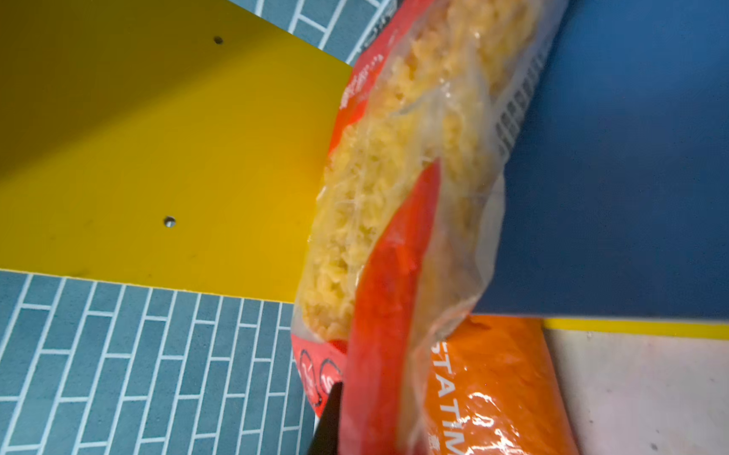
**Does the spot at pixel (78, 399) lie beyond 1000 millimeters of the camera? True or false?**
false

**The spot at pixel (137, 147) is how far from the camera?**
~16.7 centimeters

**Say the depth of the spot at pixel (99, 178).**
~15.5 centimeters

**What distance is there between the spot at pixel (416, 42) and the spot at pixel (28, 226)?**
~19.9 centimeters

